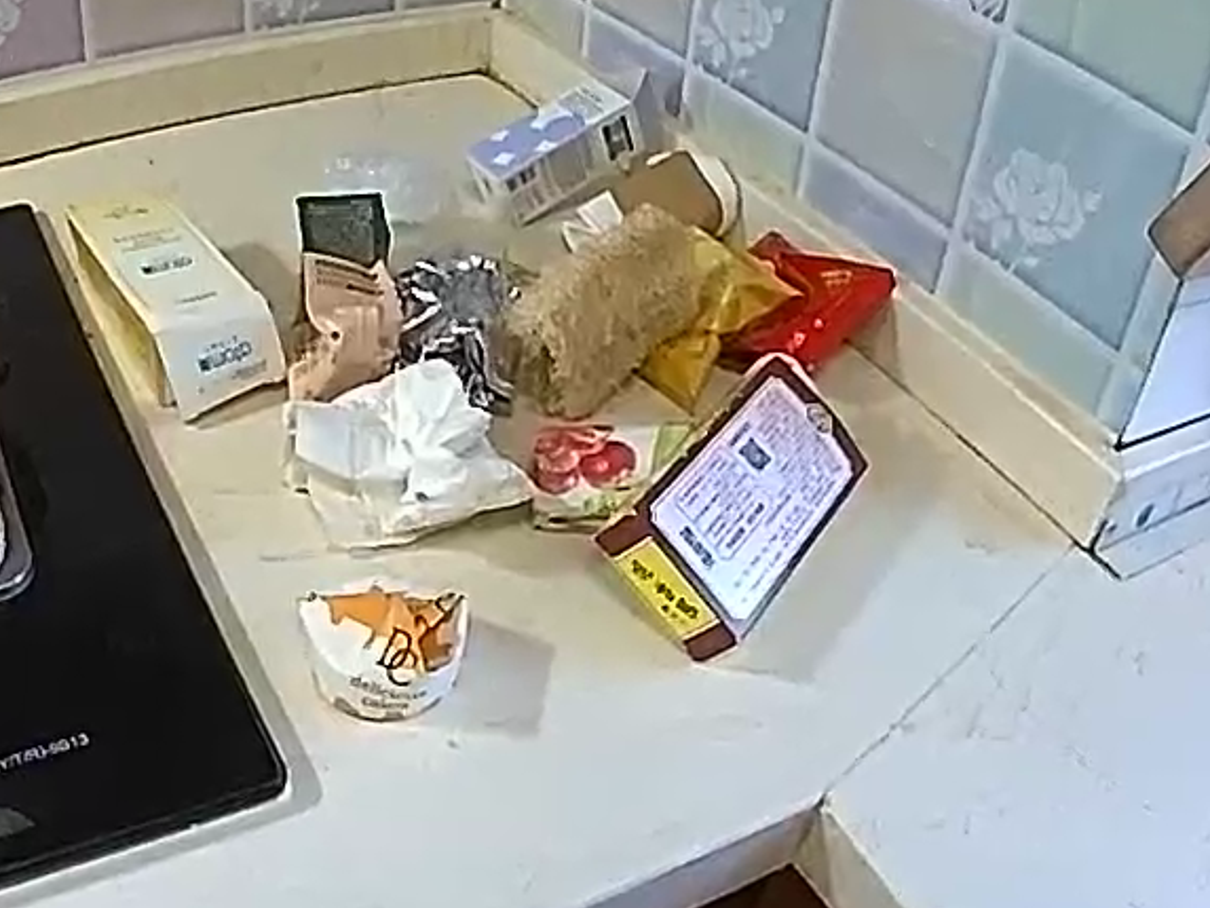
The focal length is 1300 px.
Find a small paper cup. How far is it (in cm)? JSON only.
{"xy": [381, 649], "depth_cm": 40.7}
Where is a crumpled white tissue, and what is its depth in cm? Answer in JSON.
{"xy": [404, 448], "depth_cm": 47.5}
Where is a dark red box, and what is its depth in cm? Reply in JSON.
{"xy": [735, 505], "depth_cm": 44.5}
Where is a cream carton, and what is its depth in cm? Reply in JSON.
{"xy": [169, 305], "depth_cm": 52.0}
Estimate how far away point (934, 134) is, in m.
0.508
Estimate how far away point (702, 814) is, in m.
0.398
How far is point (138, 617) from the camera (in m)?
0.442
